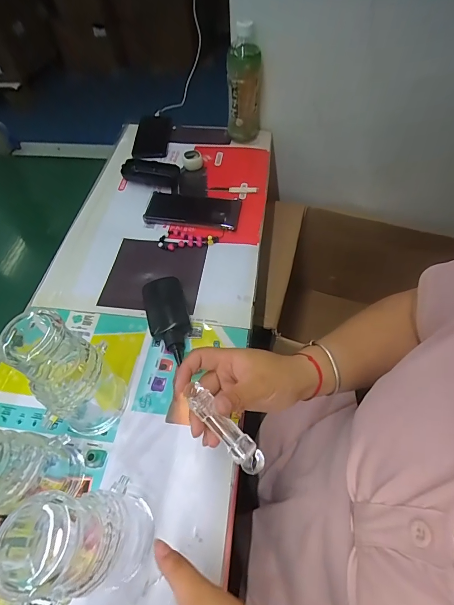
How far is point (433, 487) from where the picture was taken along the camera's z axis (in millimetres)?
224

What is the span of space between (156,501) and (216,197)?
489 millimetres

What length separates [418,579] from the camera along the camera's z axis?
0.681ft

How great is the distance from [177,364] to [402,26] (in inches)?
16.75

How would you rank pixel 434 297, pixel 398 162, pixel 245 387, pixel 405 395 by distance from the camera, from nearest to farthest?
pixel 405 395
pixel 245 387
pixel 434 297
pixel 398 162

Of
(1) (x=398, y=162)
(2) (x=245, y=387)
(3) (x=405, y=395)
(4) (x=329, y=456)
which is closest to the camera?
(3) (x=405, y=395)

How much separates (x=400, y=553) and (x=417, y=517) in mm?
26

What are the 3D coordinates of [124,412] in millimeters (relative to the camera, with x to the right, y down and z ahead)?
(-125, 134, 416)

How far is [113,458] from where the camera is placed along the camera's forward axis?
1.277ft

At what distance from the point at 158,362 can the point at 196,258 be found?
182 mm

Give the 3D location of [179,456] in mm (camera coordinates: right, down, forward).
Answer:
(-54, 176, 390)

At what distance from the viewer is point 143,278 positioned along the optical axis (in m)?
0.527

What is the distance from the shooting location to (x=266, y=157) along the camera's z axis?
0.722 metres

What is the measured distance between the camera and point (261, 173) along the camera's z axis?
0.663 metres

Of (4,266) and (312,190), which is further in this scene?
(4,266)

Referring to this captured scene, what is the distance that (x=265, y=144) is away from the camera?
28.44 inches

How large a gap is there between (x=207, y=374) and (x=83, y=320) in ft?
0.802

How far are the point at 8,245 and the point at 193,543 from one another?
977mm

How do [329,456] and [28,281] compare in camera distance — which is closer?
[329,456]

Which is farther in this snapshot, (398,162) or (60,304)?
(398,162)

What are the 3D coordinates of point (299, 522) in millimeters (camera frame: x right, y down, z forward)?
(82, 246, 382)

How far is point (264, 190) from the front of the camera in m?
0.645

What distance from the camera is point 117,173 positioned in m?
0.651
